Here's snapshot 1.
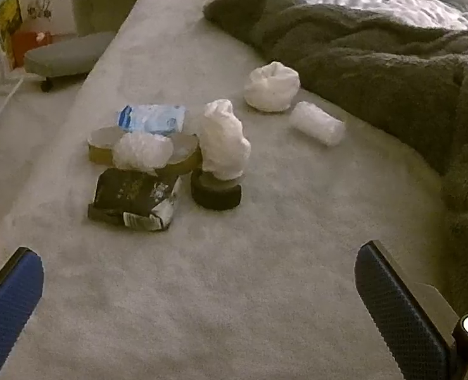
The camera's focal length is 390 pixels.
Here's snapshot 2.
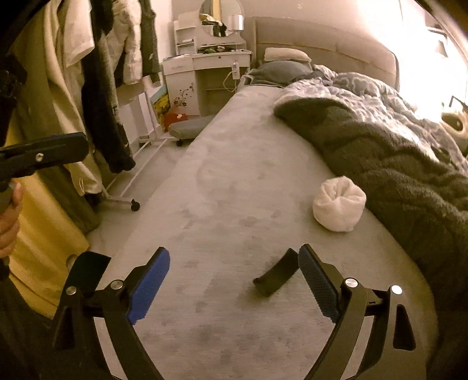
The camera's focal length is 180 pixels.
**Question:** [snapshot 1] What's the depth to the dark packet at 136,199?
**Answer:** 0.316 metres

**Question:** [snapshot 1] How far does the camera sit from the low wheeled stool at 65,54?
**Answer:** 1.425 metres

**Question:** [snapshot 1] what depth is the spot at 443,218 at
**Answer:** 0.318 metres

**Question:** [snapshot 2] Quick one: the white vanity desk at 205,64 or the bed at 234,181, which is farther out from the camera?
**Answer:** the white vanity desk

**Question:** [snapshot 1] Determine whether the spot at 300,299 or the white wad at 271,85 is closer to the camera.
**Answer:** the spot at 300,299

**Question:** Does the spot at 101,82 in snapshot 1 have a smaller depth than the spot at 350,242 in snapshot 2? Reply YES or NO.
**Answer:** NO

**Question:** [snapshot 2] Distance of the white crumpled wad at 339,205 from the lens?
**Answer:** 0.175 metres

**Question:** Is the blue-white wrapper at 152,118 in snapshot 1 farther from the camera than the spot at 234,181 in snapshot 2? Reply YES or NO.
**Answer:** YES

